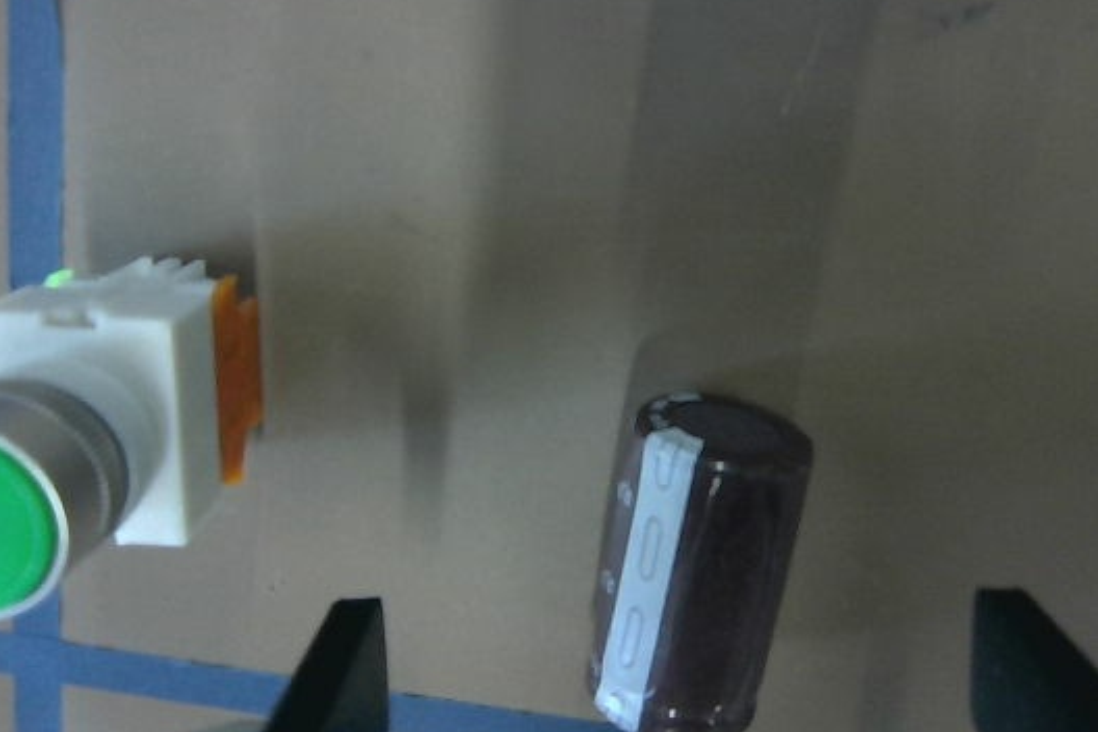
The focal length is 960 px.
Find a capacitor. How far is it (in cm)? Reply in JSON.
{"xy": [708, 487], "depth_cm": 15.2}
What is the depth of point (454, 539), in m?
0.184
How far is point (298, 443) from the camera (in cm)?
18.0
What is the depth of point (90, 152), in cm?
16.9
